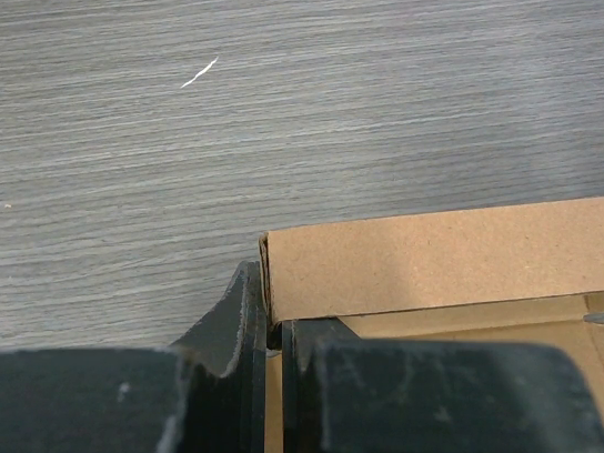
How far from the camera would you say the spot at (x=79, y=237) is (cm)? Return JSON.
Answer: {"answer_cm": 19.1}
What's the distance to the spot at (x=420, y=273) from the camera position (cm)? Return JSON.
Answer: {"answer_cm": 10.2}
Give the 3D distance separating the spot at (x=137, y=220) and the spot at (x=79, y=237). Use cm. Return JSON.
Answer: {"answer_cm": 2.7}
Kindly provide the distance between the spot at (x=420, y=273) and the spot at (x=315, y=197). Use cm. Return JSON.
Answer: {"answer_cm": 10.3}
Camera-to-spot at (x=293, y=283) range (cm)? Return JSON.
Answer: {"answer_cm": 10.1}
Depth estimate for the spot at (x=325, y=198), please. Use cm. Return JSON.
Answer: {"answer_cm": 19.9}
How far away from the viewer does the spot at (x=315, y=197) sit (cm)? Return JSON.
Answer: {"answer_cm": 20.0}
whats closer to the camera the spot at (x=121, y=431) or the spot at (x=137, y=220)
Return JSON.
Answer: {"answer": "spot at (x=121, y=431)"}
